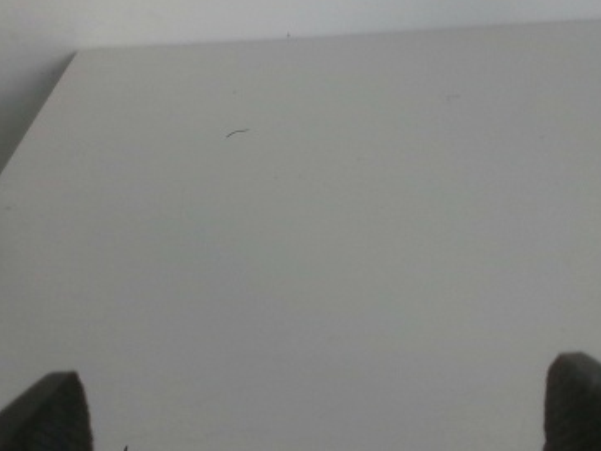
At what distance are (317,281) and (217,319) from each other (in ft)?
0.17

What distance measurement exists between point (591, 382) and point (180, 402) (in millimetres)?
230

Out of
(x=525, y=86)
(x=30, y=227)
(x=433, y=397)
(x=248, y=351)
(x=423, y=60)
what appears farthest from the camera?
(x=423, y=60)

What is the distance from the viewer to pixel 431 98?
52.3cm

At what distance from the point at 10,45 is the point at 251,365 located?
439 millimetres

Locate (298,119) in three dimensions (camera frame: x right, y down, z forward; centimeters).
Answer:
(-0.2, -7.2, 50.9)

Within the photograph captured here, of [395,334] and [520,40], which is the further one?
[520,40]

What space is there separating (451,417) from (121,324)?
0.16 meters

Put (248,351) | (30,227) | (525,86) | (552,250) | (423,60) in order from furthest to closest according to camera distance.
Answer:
1. (423,60)
2. (525,86)
3. (30,227)
4. (552,250)
5. (248,351)

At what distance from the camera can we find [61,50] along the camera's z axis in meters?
0.64

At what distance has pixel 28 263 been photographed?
397 mm

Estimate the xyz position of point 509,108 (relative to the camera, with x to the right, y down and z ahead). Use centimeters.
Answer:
(14.0, -7.9, 50.1)

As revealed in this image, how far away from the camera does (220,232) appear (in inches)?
15.99

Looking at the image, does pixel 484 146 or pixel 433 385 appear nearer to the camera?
pixel 433 385

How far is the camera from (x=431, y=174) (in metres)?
0.44

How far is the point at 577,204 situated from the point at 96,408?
26.7 cm

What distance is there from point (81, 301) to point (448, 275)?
0.589 feet

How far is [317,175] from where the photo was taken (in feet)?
1.47

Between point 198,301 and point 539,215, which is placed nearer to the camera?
point 198,301

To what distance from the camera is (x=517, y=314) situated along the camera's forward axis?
33.7cm

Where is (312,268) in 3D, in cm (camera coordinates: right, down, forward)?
(0.6, 2.2, 37.4)

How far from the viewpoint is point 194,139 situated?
1.630 feet

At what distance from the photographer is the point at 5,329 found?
1.166 ft
